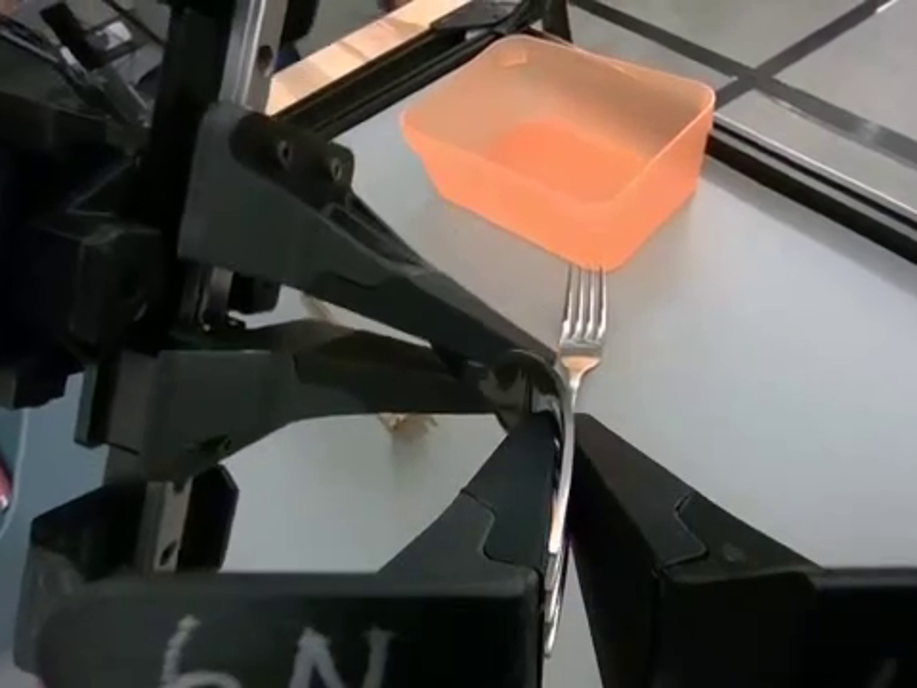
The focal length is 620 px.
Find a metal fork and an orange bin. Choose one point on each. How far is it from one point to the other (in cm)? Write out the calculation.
Metal fork: pixel (575, 325), depth: about 37.2 cm
Orange bin: pixel (562, 142), depth: about 48.3 cm
Gap in the image plane: about 14.4 cm
Depth gap = 48.3 - 37.2 = 11.1 cm
Total distance = sqrt(gap in the image plane^2 + depth gap^2) = sqrt(14.4^2 + 11.1^2) = 18.2 cm
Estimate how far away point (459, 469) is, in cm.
33.7
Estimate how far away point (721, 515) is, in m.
0.07
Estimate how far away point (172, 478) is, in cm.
12.8
